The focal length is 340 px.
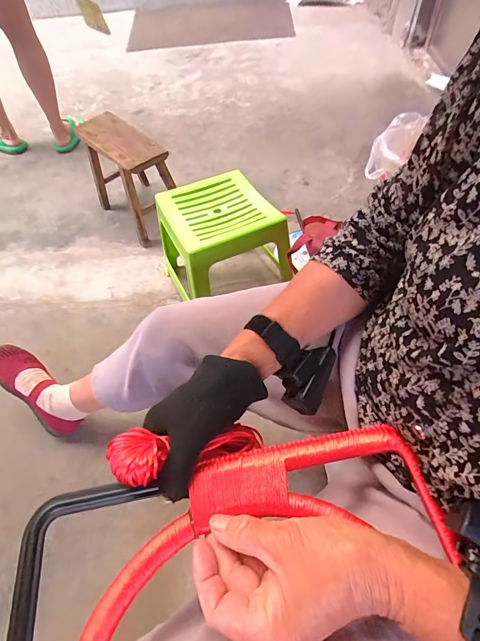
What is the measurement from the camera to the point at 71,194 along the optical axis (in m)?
1.365

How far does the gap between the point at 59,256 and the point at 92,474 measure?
77.8 cm

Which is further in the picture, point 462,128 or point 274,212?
point 274,212

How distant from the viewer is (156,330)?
20.17 inches

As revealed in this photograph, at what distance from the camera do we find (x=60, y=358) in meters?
0.936

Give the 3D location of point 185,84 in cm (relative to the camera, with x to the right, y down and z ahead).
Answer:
(-27.2, -117.2, 170.4)

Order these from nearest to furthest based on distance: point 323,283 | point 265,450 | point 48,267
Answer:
point 265,450 < point 323,283 < point 48,267

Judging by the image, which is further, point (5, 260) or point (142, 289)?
point (5, 260)

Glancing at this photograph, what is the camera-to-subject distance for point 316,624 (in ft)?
0.680

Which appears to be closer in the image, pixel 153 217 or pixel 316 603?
pixel 316 603

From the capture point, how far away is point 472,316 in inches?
7.63

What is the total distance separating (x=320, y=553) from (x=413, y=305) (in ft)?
0.570

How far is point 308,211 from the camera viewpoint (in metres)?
1.247

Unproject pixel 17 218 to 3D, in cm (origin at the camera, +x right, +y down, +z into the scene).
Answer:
(-85.5, -39.2, 132.0)

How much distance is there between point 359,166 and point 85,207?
41.92 inches

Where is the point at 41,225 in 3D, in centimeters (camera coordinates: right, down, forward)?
(-75.1, -35.8, 129.7)

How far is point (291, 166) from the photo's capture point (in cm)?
136.3

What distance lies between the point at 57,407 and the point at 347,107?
1.657 meters

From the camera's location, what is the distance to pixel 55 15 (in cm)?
197.3

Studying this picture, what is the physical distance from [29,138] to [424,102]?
5.734 feet

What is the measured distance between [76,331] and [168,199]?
18.23 inches

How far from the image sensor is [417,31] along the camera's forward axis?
5.660ft

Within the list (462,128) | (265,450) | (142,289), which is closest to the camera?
(462,128)
